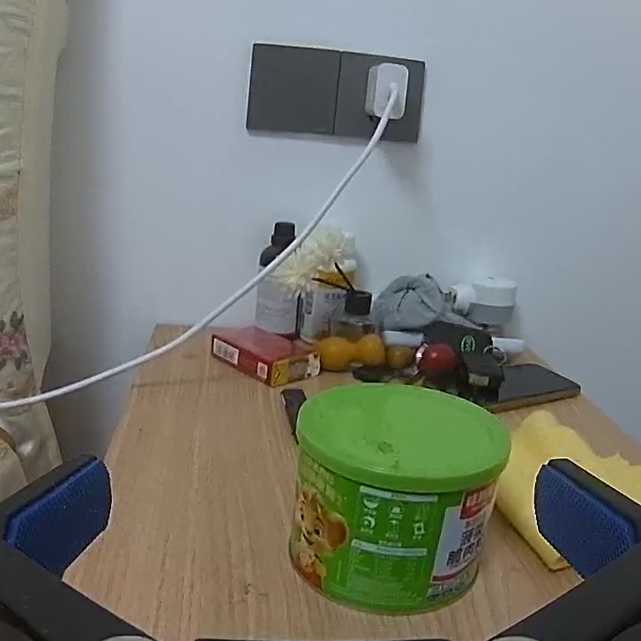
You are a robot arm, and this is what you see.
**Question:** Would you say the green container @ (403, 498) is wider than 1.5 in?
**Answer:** yes

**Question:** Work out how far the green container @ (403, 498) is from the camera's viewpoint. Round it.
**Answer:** It's about 0.27 m away.

